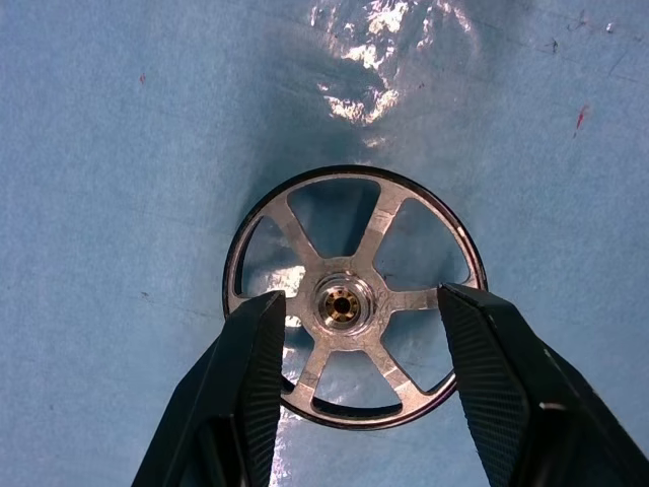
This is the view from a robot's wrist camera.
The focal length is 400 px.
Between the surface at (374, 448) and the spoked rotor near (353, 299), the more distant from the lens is the surface at (374, 448).
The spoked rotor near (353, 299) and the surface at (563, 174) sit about 9 cm from each other.
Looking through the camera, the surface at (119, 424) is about 16 cm away.
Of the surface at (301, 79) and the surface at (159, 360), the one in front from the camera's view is the surface at (301, 79).
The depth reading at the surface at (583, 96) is 13 cm.
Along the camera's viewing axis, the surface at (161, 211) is 14 cm out.
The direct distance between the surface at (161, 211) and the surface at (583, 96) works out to 15 cm.
